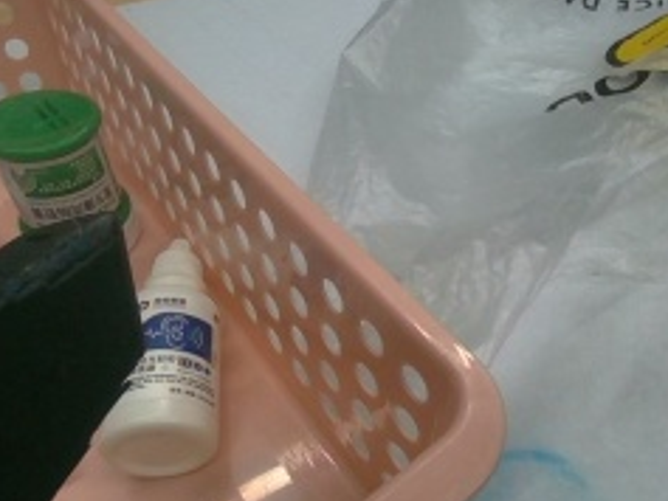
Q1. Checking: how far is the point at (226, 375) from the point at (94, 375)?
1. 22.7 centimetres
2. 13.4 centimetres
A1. 2.

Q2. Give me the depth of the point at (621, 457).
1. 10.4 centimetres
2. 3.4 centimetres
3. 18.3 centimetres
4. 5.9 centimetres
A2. 3.

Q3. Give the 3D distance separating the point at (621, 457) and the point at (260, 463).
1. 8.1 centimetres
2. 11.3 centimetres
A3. 2.

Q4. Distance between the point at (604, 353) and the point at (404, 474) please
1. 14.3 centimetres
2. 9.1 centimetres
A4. 1.

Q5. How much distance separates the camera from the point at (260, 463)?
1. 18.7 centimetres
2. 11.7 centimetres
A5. 1.

